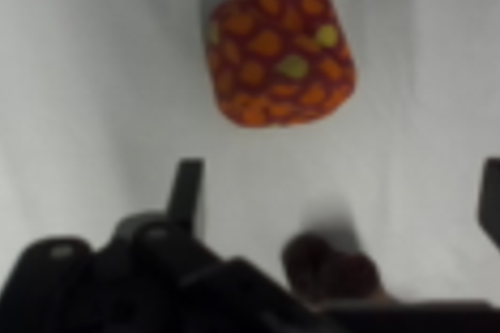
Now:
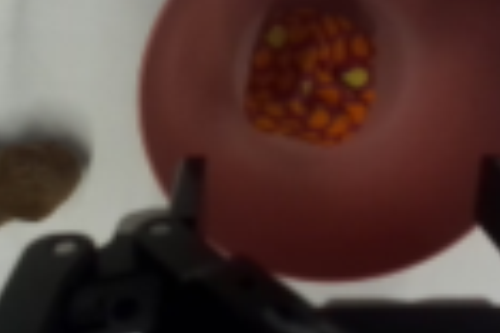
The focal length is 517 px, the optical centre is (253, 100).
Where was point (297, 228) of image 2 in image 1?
out of view
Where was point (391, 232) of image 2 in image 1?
out of view
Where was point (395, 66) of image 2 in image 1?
out of view
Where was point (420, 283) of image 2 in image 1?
out of view
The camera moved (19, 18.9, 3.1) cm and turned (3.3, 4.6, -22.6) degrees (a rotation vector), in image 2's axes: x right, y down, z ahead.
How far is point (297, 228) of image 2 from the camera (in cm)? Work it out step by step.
Same point in image 1: out of view, so can't triangulate
Depth: about 26.6 cm
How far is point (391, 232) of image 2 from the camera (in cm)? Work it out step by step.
Same point in image 1: out of view, so can't triangulate
Depth: about 25.7 cm
